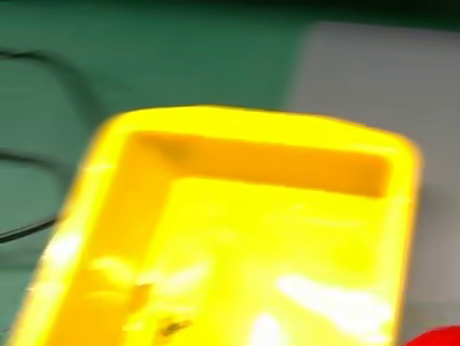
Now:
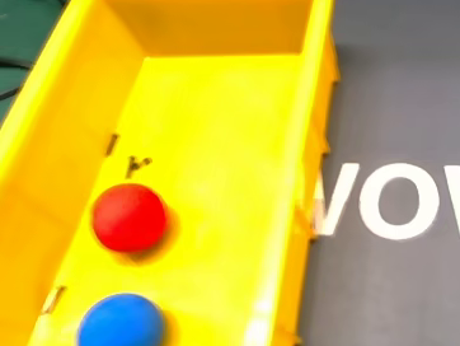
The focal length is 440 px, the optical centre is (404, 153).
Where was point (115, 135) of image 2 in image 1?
[141, 286]
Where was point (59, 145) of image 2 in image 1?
[81, 327]
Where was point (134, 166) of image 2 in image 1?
[167, 329]
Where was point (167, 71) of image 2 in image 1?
[203, 199]
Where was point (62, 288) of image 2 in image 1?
out of view
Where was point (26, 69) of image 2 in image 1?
[36, 166]
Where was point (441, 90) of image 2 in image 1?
out of view
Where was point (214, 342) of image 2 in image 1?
out of view
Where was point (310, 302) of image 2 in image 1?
out of view
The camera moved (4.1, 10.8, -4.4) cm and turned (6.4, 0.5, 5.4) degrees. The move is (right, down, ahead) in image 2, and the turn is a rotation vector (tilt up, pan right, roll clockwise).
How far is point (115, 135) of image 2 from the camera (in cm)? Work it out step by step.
Same point in image 1: (141, 286)
Lens distortion: small
Corrected for the turn = (141, 286) rotated by (-6.4, -0.5, -5.4) degrees = (141, 369)
Parallax in y = 369 - 135 = 234 px
Pixels from centre = 369 - 153 = 216 px
Depth = (focal length × move down - pixels from centre × move ahead) / parallax = (440 × 10.8 - 216 × (-4.4)) / 234 = (4752 - (-950.4)) / 234 = 5702.4 / 234 = 24.4 cm
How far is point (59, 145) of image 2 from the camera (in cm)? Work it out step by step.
Same point in image 1: (81, 327)
Lens distortion: small
Corrected for the turn = (81, 327) rotated by (-6.4, -0.5, -5.4) degrees = (78, 421)
Parallax in y = 421 - 145 = 276 px
Pixels from centre = 421 - 153 = 268 px
Depth = (focal length × move down - pixels from centre × move ahead) / parallax = (440 × 10.8 - 268 × (-4.4)) / 276 = (4752 - (-1179.2)) / 276 = 5931.2 / 276 = 21.5 cm
